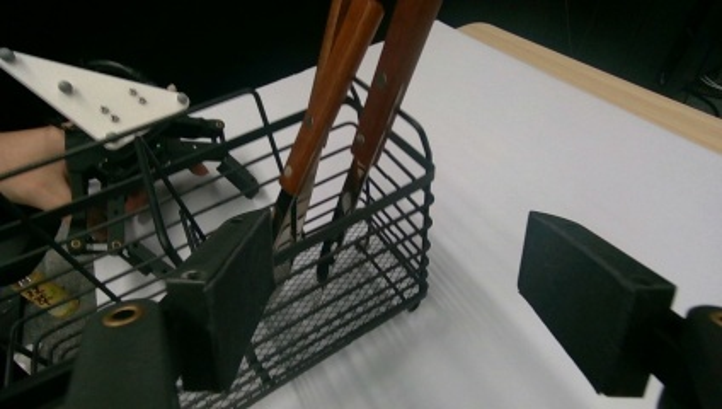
[INFO] farther from viewpoint the spot at 501,253 vs the spot at 300,368: the spot at 501,253
[INFO] Euclidean the spot at 96,79–the spot at 501,253: 11.4 in
[INFO] the spot at 569,137-the spot at 472,380 closer to camera: the spot at 472,380
[INFO] distance between the spot at 41,147 and the spot at 300,368: 9.3 in
[INFO] camera depth of the spot at 96,79: 8.6 in
[INFO] spatial distance the spot at 569,137 to the spot at 273,348: 12.7 in
[INFO] distance camera to the spot at 41,147: 10.1 in
